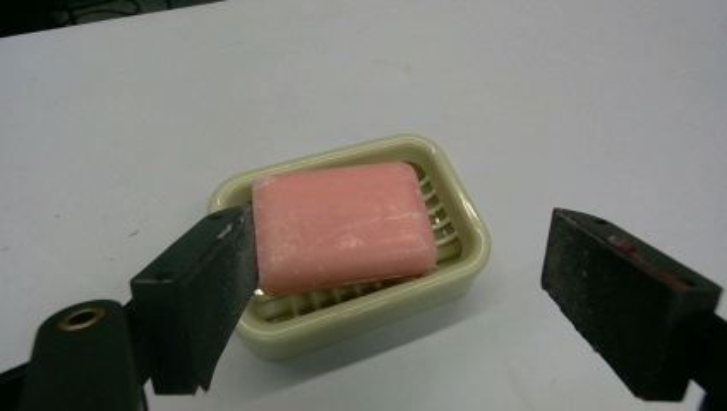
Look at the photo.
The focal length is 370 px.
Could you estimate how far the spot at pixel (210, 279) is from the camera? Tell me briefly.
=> It's roughly 0.071 metres from the lens.
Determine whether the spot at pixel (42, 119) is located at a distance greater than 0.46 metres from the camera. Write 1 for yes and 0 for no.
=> 0
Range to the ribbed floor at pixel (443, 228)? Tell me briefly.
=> Roughly 0.191 metres from the viewpoint.
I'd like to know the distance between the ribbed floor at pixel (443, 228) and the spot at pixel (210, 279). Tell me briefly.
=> Roughly 0.139 metres.
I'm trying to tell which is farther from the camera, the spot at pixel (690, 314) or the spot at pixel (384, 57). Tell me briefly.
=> The spot at pixel (384, 57) sits farther back.
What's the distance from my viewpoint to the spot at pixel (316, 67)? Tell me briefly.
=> The camera is 0.268 metres from the spot at pixel (316, 67).
